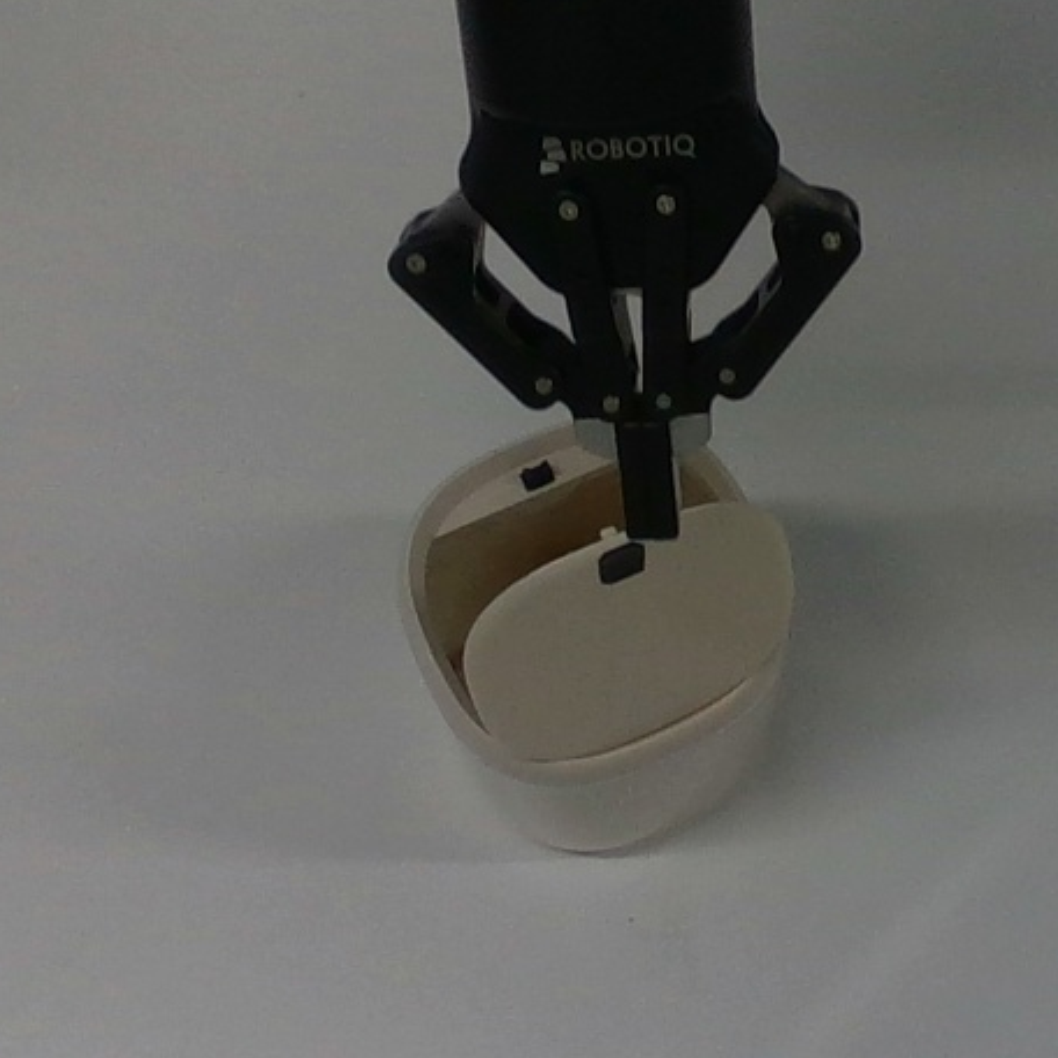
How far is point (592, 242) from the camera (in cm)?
53.6
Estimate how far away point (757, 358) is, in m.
0.557
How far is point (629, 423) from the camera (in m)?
0.567
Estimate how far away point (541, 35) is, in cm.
49.6
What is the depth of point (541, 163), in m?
0.535
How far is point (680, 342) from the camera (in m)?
0.551
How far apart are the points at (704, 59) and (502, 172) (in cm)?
6.6
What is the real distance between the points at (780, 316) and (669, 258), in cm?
3.5
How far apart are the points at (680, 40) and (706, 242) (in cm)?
6.3
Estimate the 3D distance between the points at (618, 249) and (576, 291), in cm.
1.6
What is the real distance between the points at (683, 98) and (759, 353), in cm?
8.0
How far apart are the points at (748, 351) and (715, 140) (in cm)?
5.9
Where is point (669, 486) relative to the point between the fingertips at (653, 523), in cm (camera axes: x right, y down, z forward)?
0.6, -1.1, -1.7
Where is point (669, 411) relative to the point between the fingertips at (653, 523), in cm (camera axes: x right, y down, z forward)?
0.6, -3.1, -2.9
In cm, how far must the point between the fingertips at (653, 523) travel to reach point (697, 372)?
5.2
